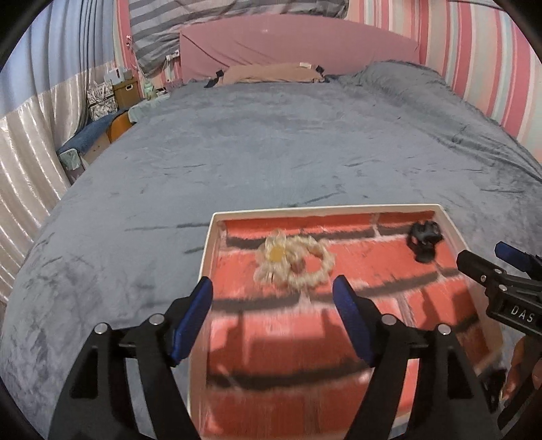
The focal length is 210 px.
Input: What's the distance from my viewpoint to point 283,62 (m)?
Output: The depth is 1.214 m.
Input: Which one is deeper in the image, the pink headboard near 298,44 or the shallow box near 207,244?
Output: That's the pink headboard.
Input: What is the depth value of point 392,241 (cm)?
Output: The depth is 24.4 cm.
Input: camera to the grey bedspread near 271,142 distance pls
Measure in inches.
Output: I'd estimate 17.4 in.
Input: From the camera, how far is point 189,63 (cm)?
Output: It's roughly 119.4 cm from the lens.
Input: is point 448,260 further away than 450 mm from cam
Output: Nope
